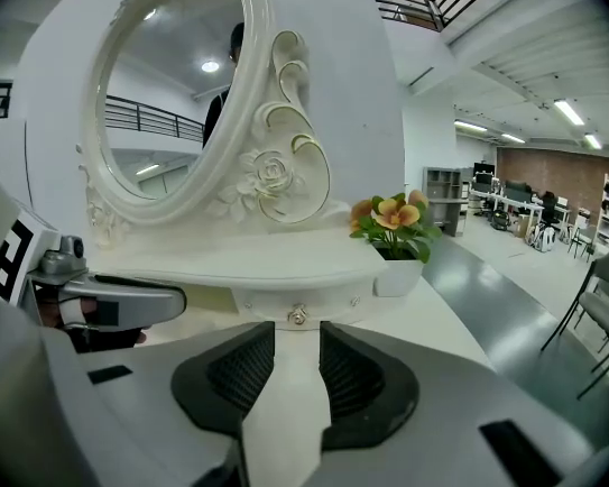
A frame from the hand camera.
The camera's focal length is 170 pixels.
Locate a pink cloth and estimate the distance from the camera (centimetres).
I can't spot any pink cloth.
How far is the spot at pixel (x=380, y=288) from where the picture was taken?
Looks like 22.9 cm.
